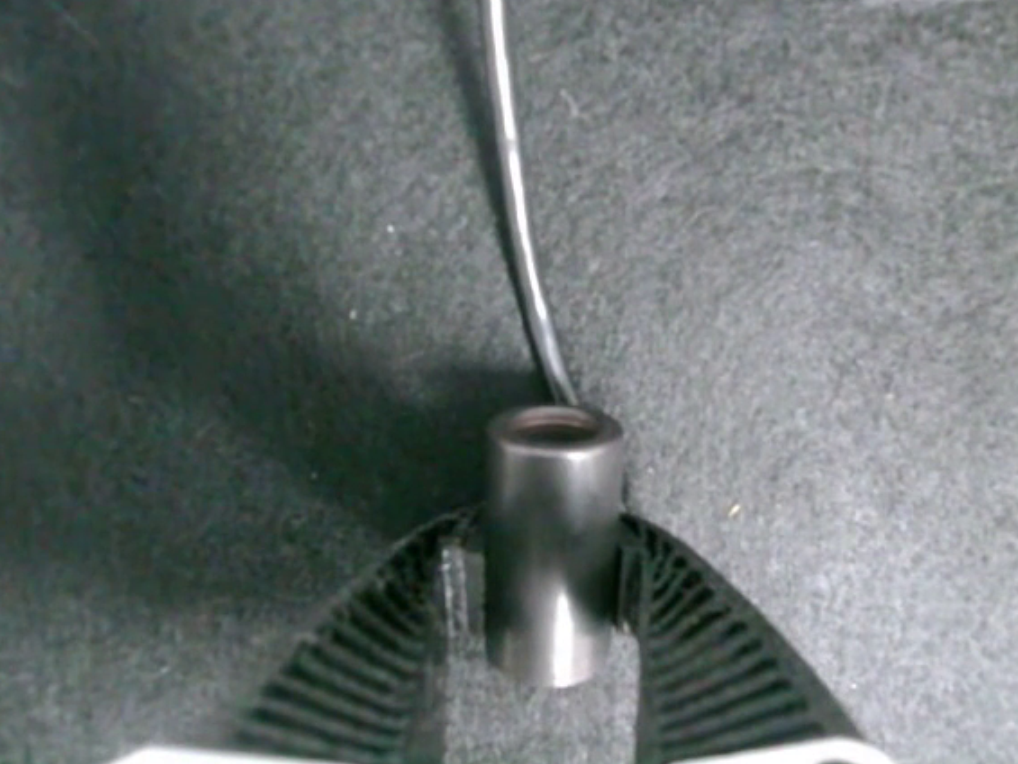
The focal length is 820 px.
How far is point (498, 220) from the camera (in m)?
0.122
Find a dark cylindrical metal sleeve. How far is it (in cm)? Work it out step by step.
Pixel: (554, 454)
Edge pixels: (548, 685), (557, 406)
Span in the image = √((557 − 548)² + (685 − 406)²) = 279 px
Real span ≈ 3.8 cm
Depth = focal length × real span ÷ span in the image = 820 × 3.8 ÷ 279 = 11.2 cm
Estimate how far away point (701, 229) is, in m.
0.124
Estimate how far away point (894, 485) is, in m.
0.131
